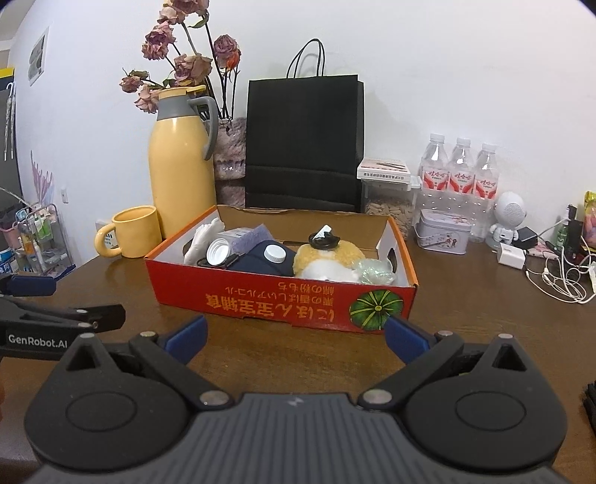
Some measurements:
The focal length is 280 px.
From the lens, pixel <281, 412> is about 51 mm away.
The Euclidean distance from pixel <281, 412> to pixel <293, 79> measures 597 mm.
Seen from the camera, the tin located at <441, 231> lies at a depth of 489 mm.
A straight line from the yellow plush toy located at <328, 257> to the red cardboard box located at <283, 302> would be 86 mm long.
